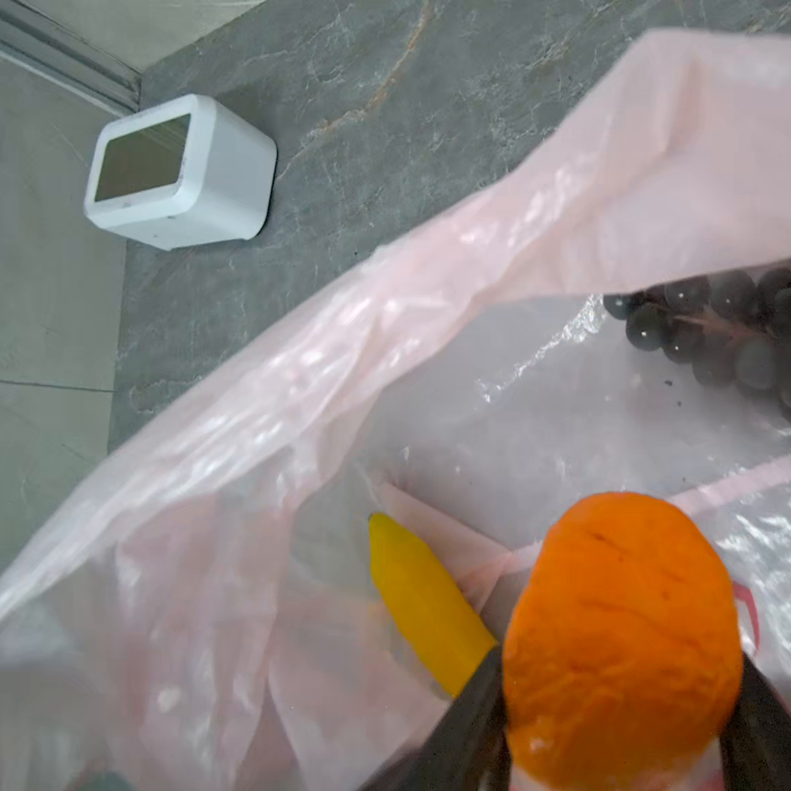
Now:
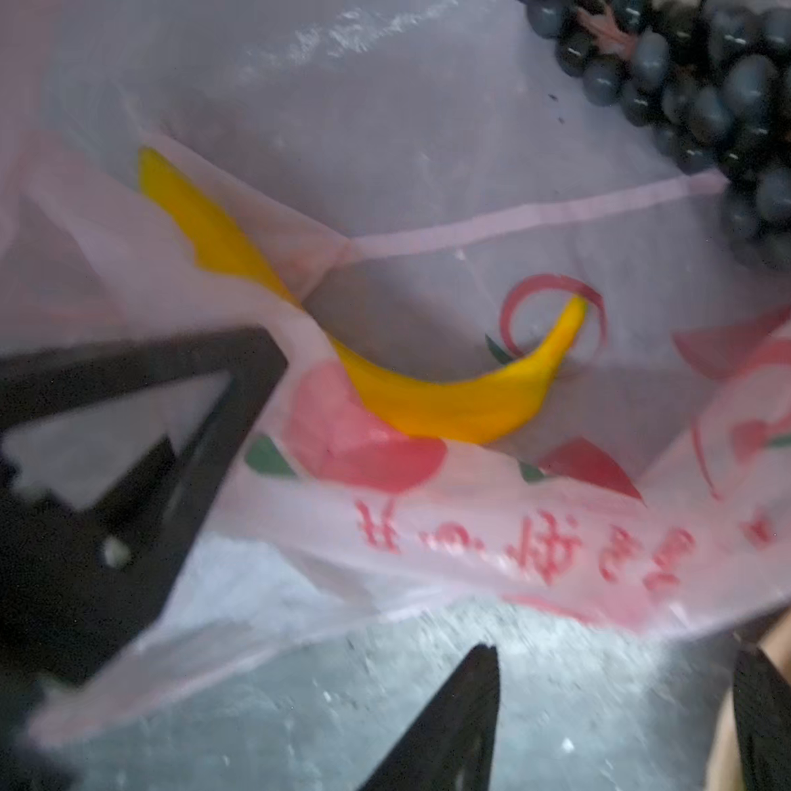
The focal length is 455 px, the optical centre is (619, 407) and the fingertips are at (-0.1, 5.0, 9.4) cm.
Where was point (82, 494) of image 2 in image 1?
out of view
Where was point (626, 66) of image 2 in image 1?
[735, 358]
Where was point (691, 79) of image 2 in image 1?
out of view
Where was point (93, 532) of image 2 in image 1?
out of view
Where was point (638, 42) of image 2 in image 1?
[742, 340]
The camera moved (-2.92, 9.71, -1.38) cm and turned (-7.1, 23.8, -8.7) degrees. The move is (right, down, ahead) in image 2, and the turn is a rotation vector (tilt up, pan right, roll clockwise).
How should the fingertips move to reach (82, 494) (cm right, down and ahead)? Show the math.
In image 1: out of view, so can't triangulate
Depth by eye ≈ 10.5 cm
Right of the camera = (x − centre x) × depth ÷ focal length = (82 − 619) × 10.5 ÷ 455 = -12.4 cm
Down from the camera = (y − centre y) × depth ÷ focal length = (494 − 407) × 10.5 ÷ 455 = 2.0 cm
From the fingertips = (right, down, depth) − fingertips = (-12.4, 2.0, 10.5) − (-0.1, 5.0, 9.4) = (-12.3, -3.0, 1.1) cm
Is that point where the fingertips would close? no
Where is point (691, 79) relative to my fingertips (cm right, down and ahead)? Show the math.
In image 1: out of view, so can't triangulate
Depth by eye ≈ 18.2 cm
Right of the camera ≈ 2.9 cm
Down from the camera ≈ -12.3 cm
From the fingertips = (right, down, depth) − fingertips = (2.9, -12.3, 18.2) − (-0.1, 5.0, 9.4) = (3.0, -17.3, 8.8) cm
Is that point where the fingertips would close? no
